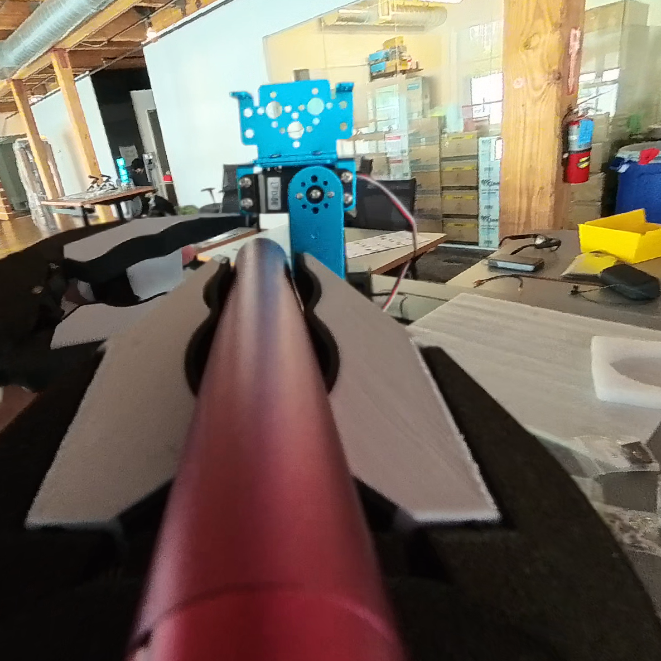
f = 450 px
Estimate depth: pixel (272, 244). 15.2 cm
Judging by depth only, is pixel (616, 93) nearer to the viewer than pixel (534, 134)? no
Estimate the real-world distance between pixel (335, 94) and pixel (35, 312). 18.2 cm
How much distance lies between pixel (616, 93) and pixel (534, 134), point to point? 154.7 cm
i need the depth for pixel (649, 209) 364.2 cm
Between pixel (272, 244) and pixel (115, 541), what's the distance? 11.0 cm
Range to pixel (335, 94)? 21.9 cm
Where along the depth axis is pixel (35, 312), counting from the camera? 19.8 cm
